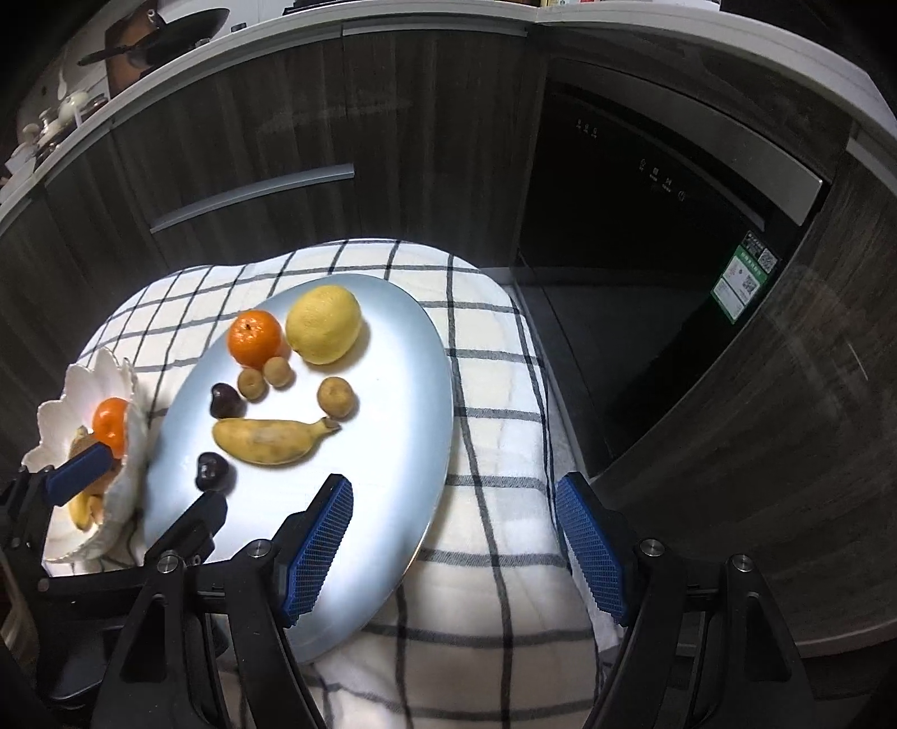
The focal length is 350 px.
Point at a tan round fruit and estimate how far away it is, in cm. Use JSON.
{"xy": [337, 401], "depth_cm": 22.1}
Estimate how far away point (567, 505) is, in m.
0.104
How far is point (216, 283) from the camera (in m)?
0.327
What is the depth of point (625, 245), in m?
0.413
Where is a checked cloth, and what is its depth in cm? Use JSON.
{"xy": [484, 636], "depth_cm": 16.3}
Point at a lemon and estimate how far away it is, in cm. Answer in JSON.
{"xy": [325, 317], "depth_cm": 22.6}
